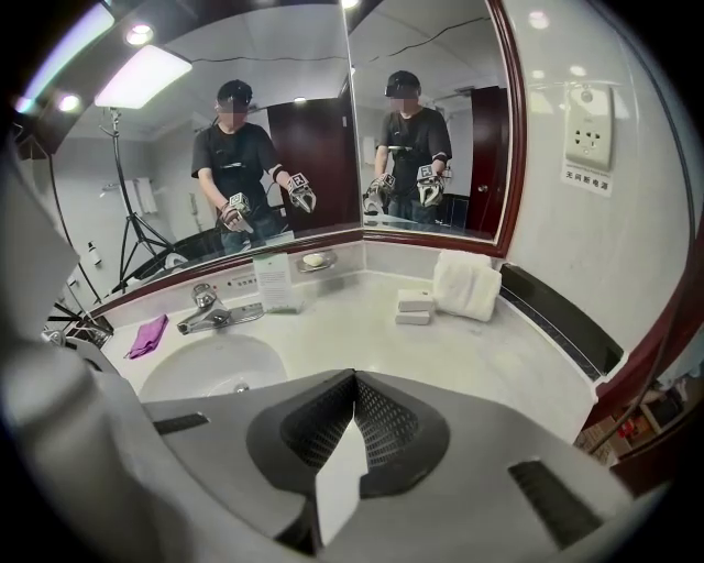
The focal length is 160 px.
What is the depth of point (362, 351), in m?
0.29
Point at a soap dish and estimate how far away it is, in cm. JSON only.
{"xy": [328, 256], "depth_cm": 42.7}
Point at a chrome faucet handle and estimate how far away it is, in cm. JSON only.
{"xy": [204, 294], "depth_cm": 31.6}
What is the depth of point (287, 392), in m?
0.07
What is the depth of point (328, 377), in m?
0.10
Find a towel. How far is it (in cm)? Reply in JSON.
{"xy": [465, 280], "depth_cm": 30.4}
